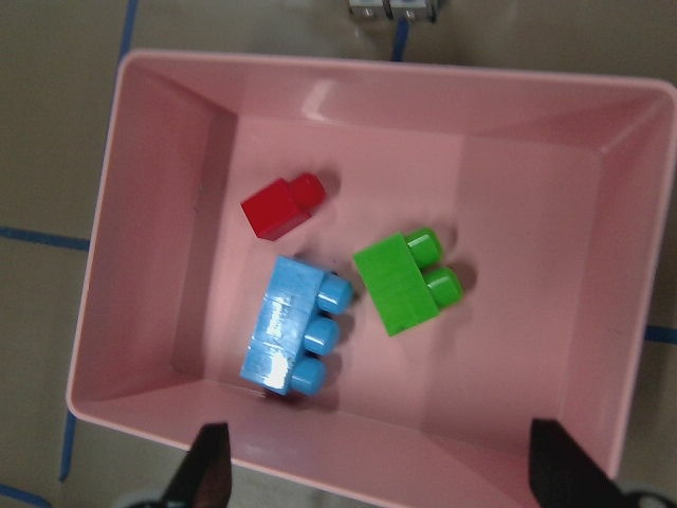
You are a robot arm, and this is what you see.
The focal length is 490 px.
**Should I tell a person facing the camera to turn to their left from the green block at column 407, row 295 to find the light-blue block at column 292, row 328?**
no

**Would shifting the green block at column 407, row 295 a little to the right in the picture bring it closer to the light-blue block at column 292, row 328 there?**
no

